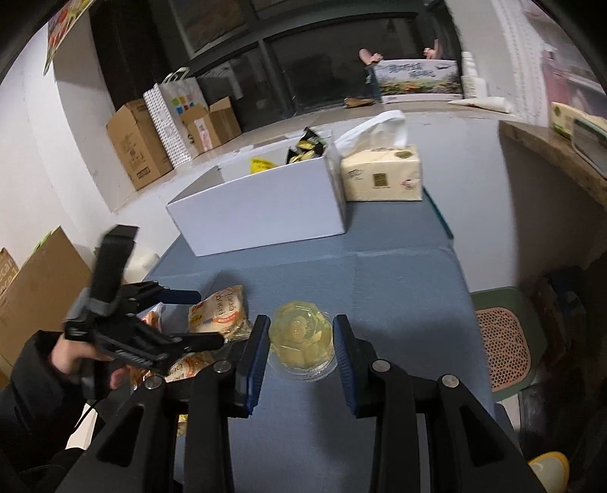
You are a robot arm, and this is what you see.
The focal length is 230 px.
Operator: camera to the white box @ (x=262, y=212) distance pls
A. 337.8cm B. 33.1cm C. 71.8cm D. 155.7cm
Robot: B
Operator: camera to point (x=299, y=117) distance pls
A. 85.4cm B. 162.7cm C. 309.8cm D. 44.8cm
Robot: A
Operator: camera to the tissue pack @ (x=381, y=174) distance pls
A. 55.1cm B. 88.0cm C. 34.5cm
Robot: C
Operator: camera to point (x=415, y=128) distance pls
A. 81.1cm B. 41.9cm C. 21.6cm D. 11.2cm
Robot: B
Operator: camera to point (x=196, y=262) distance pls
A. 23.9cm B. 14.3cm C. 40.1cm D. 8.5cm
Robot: C
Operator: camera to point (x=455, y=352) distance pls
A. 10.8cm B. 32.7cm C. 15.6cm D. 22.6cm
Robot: C
